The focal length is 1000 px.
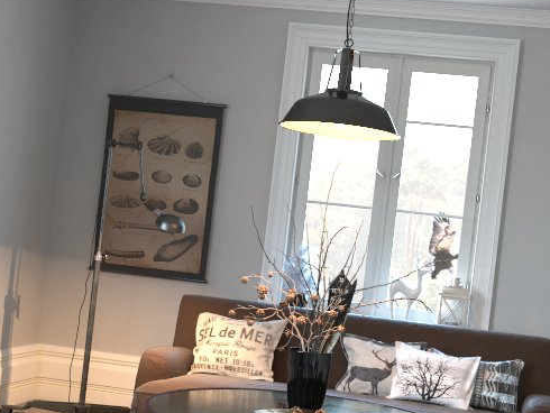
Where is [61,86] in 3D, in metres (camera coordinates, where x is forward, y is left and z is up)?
(6.54, 1.37, 0.77)

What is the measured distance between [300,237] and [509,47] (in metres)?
1.73

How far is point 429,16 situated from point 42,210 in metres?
2.72

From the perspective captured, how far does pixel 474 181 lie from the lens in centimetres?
606

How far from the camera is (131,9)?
258 inches

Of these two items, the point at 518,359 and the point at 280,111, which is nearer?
the point at 518,359

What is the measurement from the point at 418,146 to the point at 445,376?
1.66m

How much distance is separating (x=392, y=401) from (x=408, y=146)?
1798 mm

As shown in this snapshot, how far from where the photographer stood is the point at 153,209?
16.4 ft

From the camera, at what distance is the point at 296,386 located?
400cm

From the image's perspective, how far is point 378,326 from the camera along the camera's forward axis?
550cm

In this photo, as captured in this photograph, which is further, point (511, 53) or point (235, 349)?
point (511, 53)

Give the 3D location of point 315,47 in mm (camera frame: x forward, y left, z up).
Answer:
(6314, -261, 1000)

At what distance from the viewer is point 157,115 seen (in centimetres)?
643

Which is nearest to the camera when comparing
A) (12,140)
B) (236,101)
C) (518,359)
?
(518,359)

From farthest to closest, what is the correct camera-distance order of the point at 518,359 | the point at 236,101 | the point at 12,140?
the point at 236,101 > the point at 12,140 > the point at 518,359

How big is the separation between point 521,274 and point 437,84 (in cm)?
128

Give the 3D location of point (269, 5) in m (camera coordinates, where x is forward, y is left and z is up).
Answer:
(6.34, 0.03, 1.27)

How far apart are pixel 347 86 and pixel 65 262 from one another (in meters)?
3.04

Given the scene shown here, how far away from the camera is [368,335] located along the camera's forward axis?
548cm

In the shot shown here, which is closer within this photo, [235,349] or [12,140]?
[235,349]

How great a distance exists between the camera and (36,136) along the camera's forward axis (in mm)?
6269

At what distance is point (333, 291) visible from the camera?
6.21m
